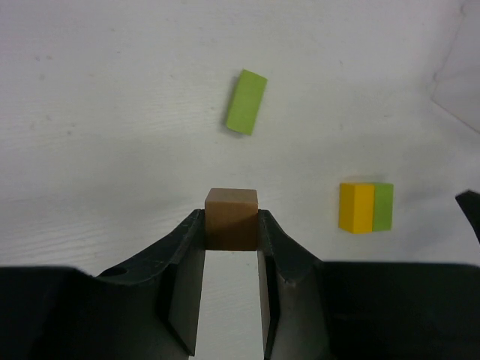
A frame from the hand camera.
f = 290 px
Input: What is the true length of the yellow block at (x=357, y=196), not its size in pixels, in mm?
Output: 51 millimetres.
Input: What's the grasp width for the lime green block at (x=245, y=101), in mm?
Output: 25 millimetres.
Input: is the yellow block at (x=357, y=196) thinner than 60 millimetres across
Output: Yes.
